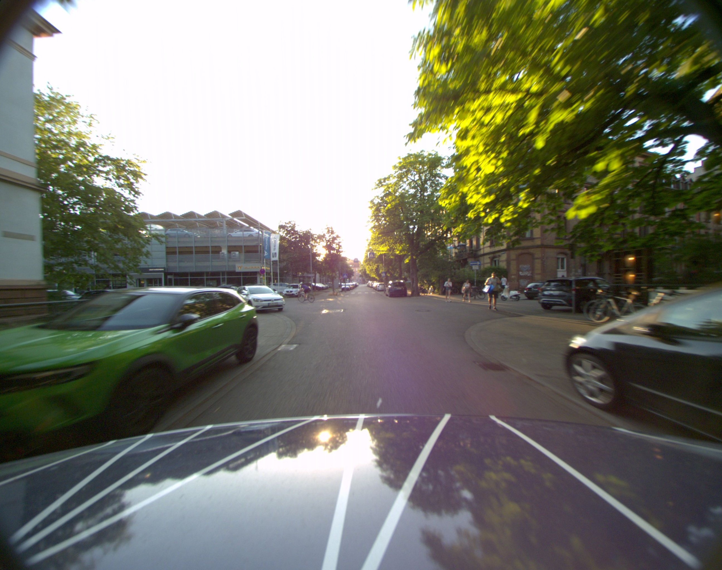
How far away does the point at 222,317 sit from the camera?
172 inches

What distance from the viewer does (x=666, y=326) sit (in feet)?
7.58

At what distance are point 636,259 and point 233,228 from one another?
4243 centimetres

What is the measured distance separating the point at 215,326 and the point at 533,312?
13.3 metres

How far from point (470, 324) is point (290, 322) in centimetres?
724

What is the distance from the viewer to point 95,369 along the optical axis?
2.32 meters

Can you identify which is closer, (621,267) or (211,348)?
(211,348)

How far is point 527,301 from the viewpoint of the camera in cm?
1825

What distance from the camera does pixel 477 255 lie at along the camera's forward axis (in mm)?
32582

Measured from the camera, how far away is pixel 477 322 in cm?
995

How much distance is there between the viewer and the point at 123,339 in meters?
2.99

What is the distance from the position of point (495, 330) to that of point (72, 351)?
9.34 meters

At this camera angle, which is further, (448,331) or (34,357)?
(448,331)

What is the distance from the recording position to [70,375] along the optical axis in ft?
7.13

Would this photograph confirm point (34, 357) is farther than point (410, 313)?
No

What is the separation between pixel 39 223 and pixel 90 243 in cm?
886

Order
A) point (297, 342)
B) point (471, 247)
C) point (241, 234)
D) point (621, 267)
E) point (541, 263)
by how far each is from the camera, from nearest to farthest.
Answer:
point (297, 342), point (621, 267), point (541, 263), point (241, 234), point (471, 247)

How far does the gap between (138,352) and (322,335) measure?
5604mm

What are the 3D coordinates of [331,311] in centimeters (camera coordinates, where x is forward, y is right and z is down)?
(1385, -169, 130)

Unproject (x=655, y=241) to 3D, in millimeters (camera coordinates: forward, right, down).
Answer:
(9818, 11328, -1811)

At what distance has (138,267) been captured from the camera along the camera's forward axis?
61.4ft

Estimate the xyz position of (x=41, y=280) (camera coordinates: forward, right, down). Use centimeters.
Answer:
(901, -1142, -25)

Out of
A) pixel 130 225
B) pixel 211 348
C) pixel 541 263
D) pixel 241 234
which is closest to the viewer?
pixel 211 348
